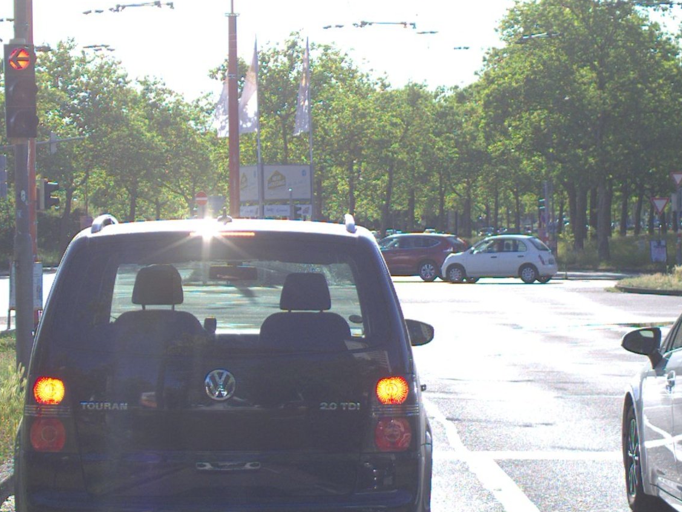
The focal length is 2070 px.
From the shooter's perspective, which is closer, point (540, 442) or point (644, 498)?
point (644, 498)

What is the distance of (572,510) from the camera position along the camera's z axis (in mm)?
12036

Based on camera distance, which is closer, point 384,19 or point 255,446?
point 255,446

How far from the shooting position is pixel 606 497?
12663 millimetres

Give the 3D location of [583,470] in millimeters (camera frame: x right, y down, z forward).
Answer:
(1651, 1448, 14156)

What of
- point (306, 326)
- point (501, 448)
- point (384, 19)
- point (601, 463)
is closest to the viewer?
point (306, 326)

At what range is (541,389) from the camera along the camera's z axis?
874 inches

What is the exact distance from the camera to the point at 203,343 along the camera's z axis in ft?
32.2

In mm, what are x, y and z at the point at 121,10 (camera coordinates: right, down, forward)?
(-3525, -3909, 33244)

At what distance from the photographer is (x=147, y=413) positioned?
800 centimetres

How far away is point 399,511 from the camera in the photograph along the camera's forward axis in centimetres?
798

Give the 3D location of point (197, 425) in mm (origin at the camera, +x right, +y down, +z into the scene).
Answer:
(-554, 650, 7989)

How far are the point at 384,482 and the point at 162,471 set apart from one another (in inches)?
33.9

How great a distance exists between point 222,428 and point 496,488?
5.23m

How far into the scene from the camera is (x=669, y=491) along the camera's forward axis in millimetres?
11245

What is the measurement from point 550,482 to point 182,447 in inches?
229

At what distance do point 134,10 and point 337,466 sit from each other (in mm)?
25744

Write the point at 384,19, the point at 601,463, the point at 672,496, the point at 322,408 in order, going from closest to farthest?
the point at 322,408
the point at 672,496
the point at 601,463
the point at 384,19

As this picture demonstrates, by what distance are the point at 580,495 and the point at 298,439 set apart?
5.05 metres

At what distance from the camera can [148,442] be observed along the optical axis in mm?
8061

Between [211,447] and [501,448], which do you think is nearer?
[211,447]

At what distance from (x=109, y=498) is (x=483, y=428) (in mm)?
9567

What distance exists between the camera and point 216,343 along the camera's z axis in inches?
389
